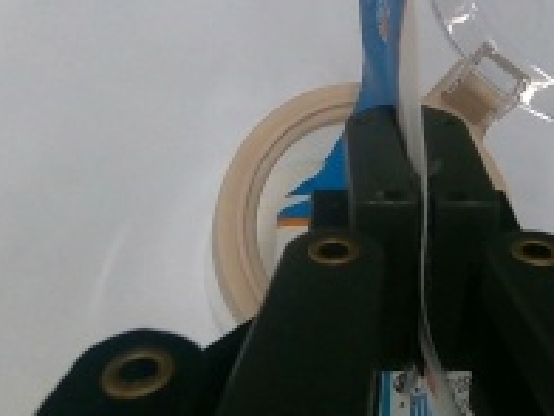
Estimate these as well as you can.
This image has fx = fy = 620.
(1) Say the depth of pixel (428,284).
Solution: approximately 8.9 cm
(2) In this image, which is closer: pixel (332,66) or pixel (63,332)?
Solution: pixel (63,332)
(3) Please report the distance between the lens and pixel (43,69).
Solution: approximately 24.8 cm
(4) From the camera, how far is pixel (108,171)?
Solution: approximately 24.3 cm
